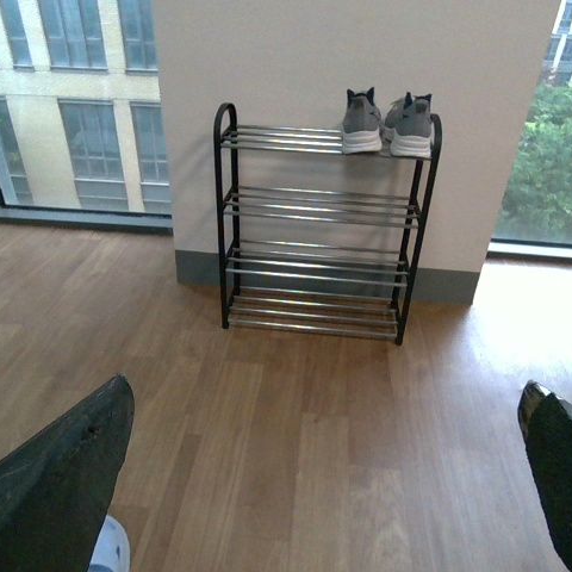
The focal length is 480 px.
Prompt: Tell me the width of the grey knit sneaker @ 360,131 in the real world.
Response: Around 3.0 inches across.

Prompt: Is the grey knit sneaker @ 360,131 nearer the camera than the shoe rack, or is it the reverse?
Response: The grey knit sneaker is closer to the camera.

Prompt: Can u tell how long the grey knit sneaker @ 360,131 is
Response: It comes to about 4.7 inches.

